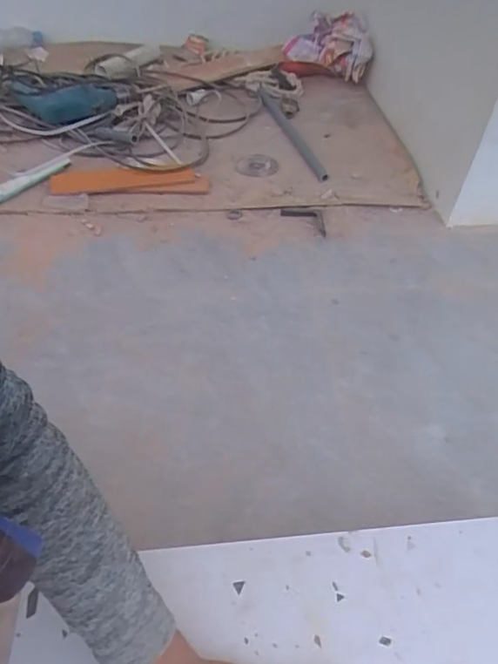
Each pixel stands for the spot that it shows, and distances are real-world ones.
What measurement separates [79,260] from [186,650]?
0.736 metres

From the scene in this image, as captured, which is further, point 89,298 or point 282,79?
point 282,79

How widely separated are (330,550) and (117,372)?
0.432 meters

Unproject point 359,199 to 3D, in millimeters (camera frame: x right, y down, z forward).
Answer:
(236, -282, 1082)

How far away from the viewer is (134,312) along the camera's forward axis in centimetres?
88.0

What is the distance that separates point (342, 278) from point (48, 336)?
1.726ft

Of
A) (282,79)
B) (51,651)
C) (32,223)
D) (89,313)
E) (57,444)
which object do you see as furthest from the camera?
(282,79)

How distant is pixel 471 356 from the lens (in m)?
0.812

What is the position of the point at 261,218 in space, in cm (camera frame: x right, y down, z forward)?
(2.6, -23.7, 105.4)

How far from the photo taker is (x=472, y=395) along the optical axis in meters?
0.760

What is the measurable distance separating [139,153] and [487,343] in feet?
2.746

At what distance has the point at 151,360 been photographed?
0.811 meters

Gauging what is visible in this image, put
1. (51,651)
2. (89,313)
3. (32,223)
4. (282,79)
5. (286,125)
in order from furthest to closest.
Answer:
1. (282,79)
2. (286,125)
3. (32,223)
4. (89,313)
5. (51,651)

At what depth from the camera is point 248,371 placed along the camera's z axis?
0.792 meters

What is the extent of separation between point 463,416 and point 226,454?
0.349 meters

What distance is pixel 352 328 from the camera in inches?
33.90

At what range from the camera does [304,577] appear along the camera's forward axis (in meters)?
0.482

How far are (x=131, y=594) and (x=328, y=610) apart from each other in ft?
0.621

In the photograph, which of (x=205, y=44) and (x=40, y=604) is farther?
(x=205, y=44)

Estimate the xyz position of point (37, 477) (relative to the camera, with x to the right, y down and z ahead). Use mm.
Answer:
(-154, 106, 367)

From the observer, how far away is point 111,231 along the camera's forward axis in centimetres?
100.2

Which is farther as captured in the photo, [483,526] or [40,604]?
[483,526]

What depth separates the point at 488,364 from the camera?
80.1 centimetres
